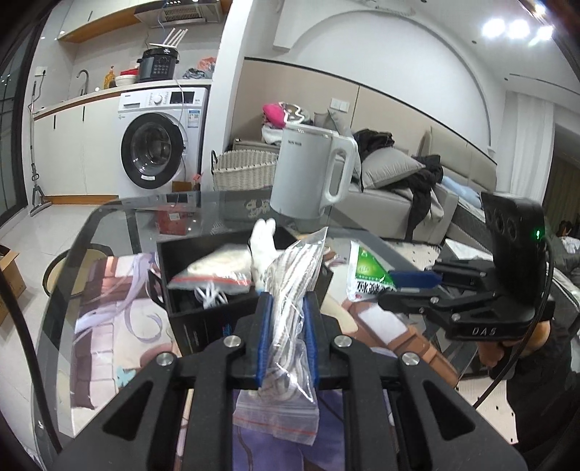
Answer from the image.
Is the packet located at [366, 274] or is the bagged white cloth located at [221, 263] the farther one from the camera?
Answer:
the bagged white cloth
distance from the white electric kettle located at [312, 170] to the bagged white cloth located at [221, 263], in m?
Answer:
about 0.357 m
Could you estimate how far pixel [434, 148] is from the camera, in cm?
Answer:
about 187.9 cm
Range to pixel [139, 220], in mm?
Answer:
about 415 mm
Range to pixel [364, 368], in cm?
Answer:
about 6.3 cm
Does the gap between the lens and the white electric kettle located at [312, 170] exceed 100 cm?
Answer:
no
